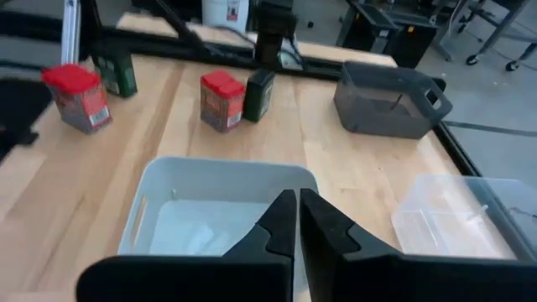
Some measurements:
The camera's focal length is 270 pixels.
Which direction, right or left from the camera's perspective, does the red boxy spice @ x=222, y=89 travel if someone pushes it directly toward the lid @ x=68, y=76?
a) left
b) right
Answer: a
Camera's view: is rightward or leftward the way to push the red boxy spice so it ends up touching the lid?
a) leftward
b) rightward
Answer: a
